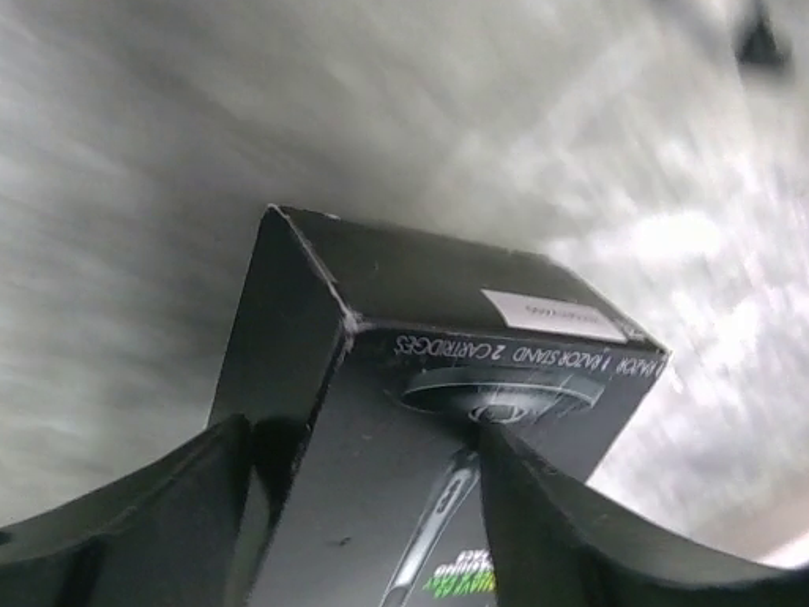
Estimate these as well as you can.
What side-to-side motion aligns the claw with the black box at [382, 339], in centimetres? It's 0.5 centimetres right.
